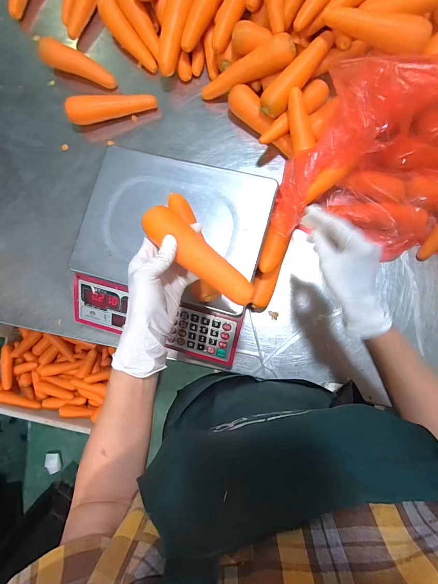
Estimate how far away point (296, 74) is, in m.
0.506
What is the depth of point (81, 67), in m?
0.621
